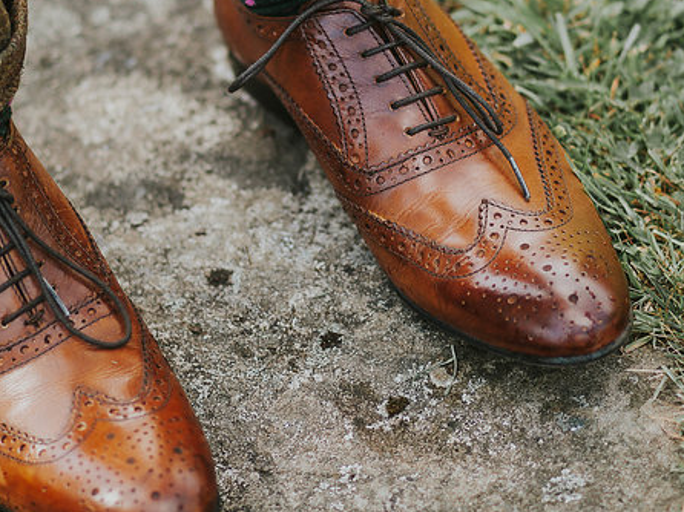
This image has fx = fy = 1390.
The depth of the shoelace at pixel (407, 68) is 26.3 in.
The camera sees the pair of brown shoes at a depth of 23.6 in.
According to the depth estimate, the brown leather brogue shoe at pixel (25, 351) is 23.7 in from the camera.
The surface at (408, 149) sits 25.9 in from the camera.
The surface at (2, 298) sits 24.0 in from the camera.
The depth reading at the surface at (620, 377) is 25.4 in.
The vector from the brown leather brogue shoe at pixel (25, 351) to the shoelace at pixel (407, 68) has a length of 8.6 in.
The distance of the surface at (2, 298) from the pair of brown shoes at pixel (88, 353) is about 1.8 in.
